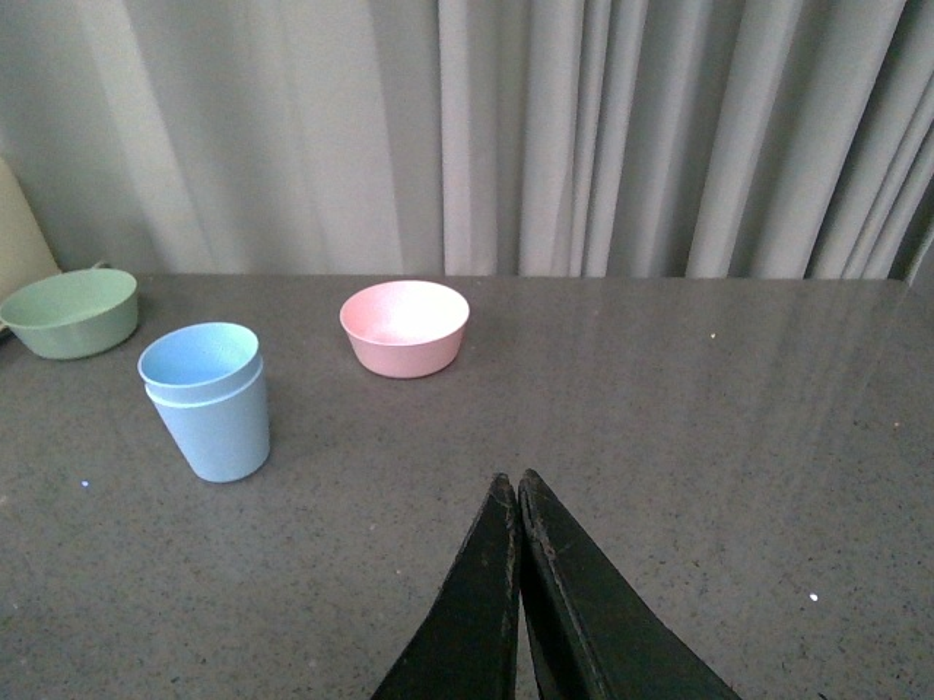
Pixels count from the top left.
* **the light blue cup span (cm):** 11.5
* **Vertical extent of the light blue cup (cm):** 9.3
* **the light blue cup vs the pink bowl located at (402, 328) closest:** light blue cup
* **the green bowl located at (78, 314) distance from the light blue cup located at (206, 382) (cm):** 36.3
